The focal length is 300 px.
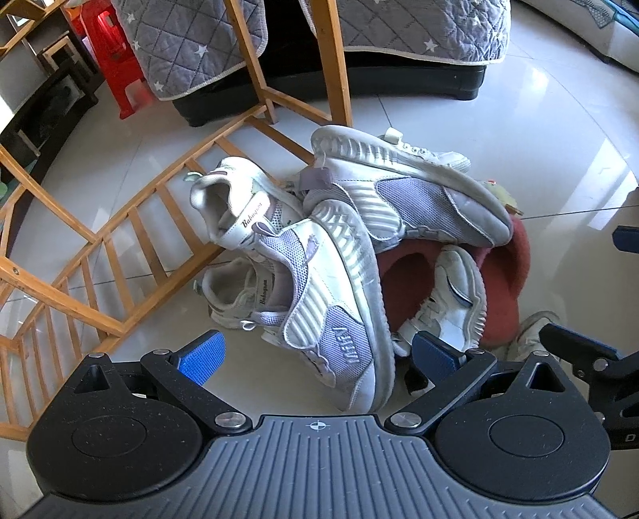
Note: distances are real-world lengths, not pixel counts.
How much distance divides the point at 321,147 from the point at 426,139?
286 mm

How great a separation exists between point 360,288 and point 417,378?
0.10m

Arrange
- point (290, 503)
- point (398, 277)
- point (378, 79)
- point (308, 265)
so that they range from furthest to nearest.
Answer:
point (378, 79) → point (398, 277) → point (308, 265) → point (290, 503)

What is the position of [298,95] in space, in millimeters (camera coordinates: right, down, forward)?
(-37, -327, 519)

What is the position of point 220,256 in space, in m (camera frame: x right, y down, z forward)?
(-0.134, -0.009, 0.394)

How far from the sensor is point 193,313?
0.37 metres

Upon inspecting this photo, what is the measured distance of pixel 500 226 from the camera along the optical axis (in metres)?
0.22

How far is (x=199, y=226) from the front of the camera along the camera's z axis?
435mm

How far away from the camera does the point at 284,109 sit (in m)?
0.55

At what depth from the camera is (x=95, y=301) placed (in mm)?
363

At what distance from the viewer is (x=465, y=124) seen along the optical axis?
45.7 cm

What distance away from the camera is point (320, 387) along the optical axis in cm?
30.5

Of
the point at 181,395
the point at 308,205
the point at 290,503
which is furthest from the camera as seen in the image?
the point at 308,205

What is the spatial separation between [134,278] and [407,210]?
0.42 meters

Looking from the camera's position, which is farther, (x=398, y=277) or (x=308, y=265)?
(x=398, y=277)

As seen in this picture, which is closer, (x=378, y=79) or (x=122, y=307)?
(x=122, y=307)

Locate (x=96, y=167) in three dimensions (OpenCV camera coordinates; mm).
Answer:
(-608, -260, 624)

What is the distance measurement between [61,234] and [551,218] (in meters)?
1.00

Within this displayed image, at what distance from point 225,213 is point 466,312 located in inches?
9.46

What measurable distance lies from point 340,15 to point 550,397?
1.755 feet

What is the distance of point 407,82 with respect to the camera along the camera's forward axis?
47.5cm

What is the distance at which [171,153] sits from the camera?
557mm
